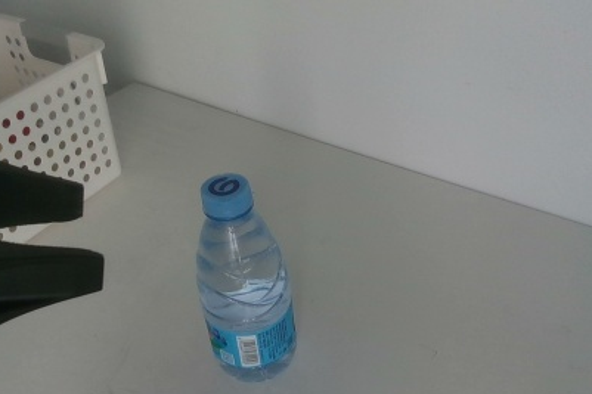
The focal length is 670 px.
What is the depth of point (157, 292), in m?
0.588
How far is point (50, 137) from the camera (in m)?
0.628
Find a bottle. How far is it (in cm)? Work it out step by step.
Position in the image: (242, 270)
Edge pixels: (198, 286), (284, 268)
Apparent size = sqrt((284 - 198)^2 + (286 - 268)^2) = 88 px
Actual size ≈ 5.9 cm
Depth = focal length * actual size / apparent size = 670 * 5.9 / 88 = 44.9 cm
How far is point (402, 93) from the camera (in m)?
0.649
